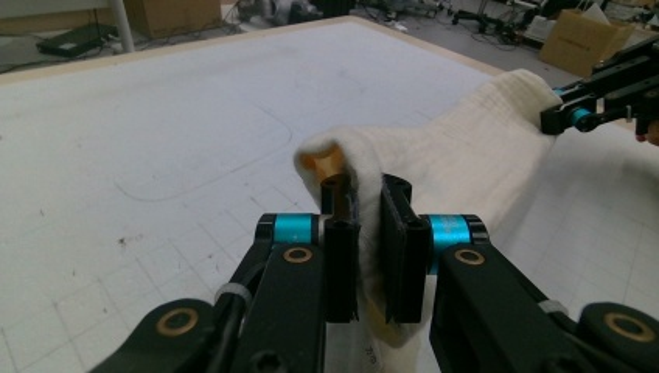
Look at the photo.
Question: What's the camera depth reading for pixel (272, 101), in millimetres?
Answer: 344 mm.

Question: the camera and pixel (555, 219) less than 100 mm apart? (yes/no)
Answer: No.

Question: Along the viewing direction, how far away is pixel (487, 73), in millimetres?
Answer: 515 mm.

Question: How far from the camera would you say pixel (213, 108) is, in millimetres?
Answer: 322 mm.

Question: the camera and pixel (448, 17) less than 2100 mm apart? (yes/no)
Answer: No.

